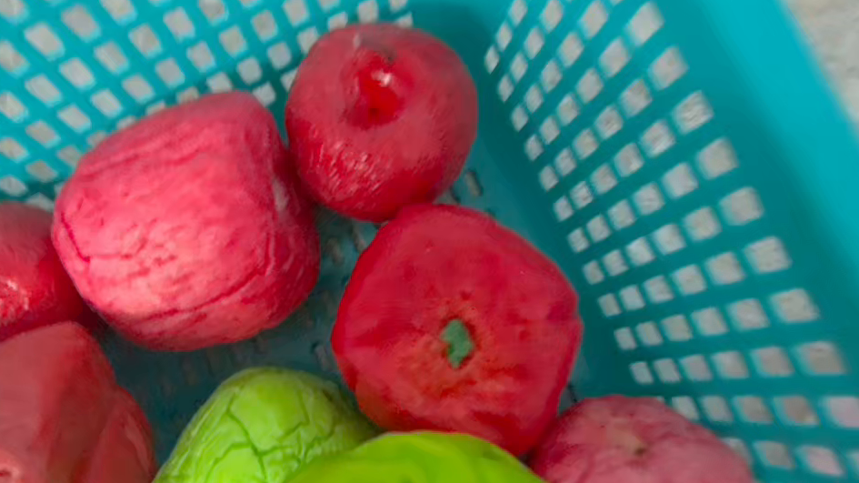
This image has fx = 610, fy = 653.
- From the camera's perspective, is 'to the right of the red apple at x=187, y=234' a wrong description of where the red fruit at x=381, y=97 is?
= no
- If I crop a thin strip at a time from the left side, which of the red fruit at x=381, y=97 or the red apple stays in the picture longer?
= the red fruit
